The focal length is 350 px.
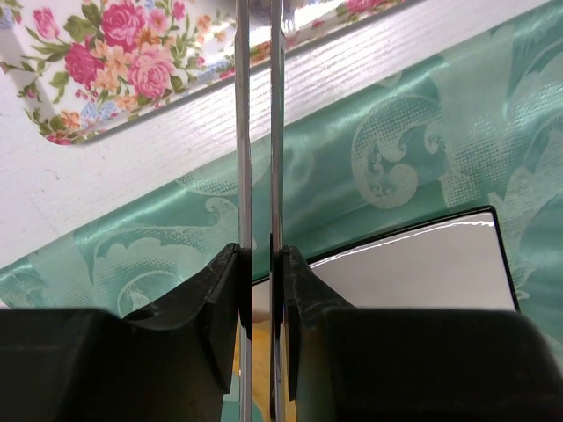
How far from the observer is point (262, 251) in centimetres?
25.7

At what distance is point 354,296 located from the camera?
10.03 inches

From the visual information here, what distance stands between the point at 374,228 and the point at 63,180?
0.239 m

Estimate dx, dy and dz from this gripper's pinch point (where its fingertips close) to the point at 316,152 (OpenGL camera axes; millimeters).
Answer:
(33, 58, -83)

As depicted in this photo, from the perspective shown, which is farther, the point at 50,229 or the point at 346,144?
the point at 50,229

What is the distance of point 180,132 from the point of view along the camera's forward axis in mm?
245

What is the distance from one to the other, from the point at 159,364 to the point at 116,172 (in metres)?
0.237

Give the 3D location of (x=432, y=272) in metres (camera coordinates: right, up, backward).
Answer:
(0.111, -0.041, -0.241)

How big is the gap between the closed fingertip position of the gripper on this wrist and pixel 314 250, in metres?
0.112

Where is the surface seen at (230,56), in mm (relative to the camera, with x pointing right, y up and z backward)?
(-29, 103, -225)

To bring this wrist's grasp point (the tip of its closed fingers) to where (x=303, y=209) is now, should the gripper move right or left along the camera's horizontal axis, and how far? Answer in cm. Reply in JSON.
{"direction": "right", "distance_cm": 2.5}

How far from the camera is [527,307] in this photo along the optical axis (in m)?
0.252

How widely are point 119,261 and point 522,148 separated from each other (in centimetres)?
29.9

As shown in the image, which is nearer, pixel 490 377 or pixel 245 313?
pixel 490 377

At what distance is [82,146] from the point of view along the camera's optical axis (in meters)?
0.256

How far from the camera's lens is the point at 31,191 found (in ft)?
0.891

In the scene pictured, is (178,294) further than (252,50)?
No

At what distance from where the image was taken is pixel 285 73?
22.7 centimetres

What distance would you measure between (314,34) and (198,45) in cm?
7.6

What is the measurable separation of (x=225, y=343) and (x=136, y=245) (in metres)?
0.182

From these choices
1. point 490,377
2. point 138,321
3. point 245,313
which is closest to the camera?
point 490,377

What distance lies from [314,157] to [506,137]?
4.83 inches

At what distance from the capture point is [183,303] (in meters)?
0.083

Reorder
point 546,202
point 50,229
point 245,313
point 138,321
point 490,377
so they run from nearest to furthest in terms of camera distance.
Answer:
point 490,377, point 138,321, point 245,313, point 546,202, point 50,229

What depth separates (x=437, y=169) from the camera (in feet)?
0.752

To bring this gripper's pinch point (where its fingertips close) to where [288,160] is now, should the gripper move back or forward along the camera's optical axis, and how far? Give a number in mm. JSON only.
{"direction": "forward", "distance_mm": 86}

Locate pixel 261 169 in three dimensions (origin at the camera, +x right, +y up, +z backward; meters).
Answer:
(-0.009, 0.031, -0.238)
